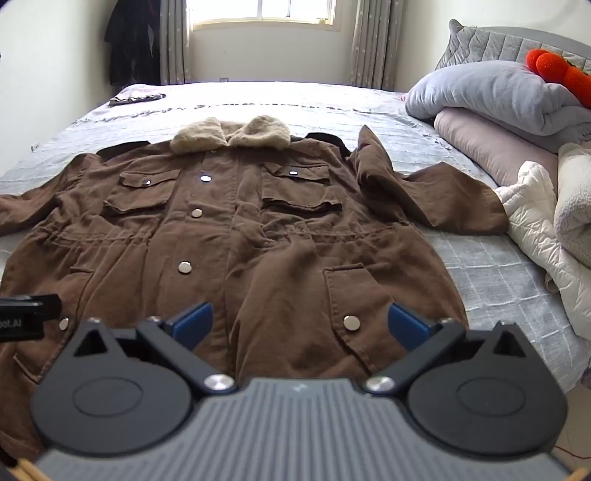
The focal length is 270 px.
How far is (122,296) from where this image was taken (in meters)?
0.230

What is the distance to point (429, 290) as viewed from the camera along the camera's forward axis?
24.3cm

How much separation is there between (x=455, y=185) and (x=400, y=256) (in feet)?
0.833

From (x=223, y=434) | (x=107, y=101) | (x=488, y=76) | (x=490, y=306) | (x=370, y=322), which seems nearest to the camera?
(x=223, y=434)

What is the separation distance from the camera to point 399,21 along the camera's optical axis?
1813 mm

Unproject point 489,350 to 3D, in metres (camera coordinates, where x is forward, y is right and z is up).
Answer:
(0.061, 0.055, -0.033)

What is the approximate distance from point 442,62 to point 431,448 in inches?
77.76

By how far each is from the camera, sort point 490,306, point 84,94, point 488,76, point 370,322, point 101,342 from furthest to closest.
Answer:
point 84,94 > point 488,76 > point 490,306 > point 370,322 > point 101,342

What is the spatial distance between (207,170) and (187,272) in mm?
251

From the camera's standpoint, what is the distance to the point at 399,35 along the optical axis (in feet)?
6.277

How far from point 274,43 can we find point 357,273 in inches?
98.77

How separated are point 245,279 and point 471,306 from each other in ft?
0.869

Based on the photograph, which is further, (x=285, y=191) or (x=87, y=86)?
(x=87, y=86)

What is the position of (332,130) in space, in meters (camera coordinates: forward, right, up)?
(0.723, 0.095, 0.300)

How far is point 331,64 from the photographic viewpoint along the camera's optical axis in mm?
2161

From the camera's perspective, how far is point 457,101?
0.667 meters

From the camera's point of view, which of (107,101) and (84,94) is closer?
(84,94)

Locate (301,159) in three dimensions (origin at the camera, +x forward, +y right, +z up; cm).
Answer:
(50.1, 0.5, 14.8)

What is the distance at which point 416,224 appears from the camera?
0.396 metres

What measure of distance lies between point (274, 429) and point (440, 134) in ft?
3.229

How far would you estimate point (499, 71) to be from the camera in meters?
0.515

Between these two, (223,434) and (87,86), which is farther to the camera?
(87,86)

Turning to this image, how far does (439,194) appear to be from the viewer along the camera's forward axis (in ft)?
1.416
